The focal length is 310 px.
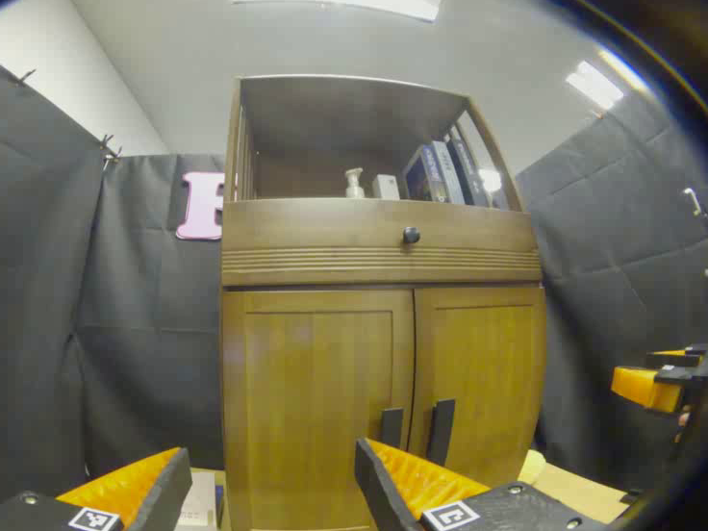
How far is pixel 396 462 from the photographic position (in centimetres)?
10.0

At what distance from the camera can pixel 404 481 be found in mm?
84

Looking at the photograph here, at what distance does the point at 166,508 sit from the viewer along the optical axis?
5.9cm

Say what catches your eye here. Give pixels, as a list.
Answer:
- pump bottle [354,183]
- round knob [411,235]
- wooden shoe cabinet [380,267]

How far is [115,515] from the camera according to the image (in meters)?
0.04
